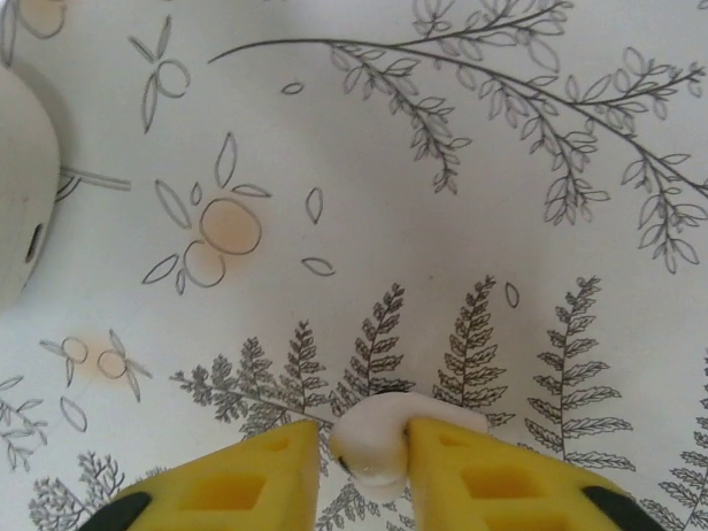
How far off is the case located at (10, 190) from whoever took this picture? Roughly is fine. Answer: The case located at (10, 190) lies at roughly 0.08 metres from the camera.
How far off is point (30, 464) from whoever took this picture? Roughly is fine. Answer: Point (30, 464) lies at roughly 0.11 metres from the camera.
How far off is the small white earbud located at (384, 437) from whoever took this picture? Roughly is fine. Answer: The small white earbud located at (384, 437) lies at roughly 0.09 metres from the camera.
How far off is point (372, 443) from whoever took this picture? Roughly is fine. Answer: Point (372, 443) lies at roughly 0.09 metres from the camera.
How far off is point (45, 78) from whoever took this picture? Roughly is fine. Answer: Point (45, 78) lies at roughly 0.09 metres from the camera.
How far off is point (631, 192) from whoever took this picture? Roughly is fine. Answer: Point (631, 192) lies at roughly 0.08 metres from the camera.
